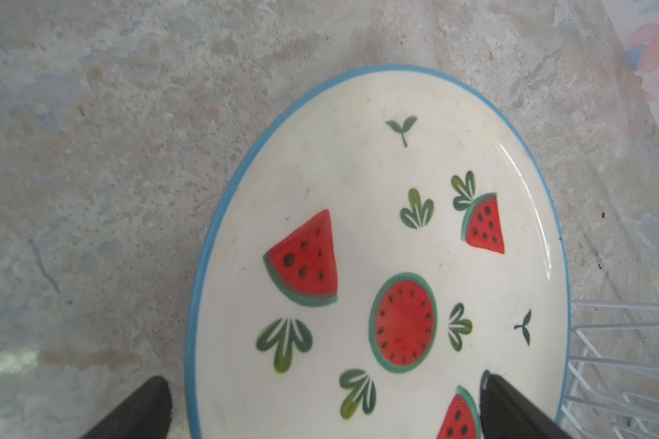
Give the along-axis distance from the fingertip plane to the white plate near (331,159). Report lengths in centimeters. 6.6
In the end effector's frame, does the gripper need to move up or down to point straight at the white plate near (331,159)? up
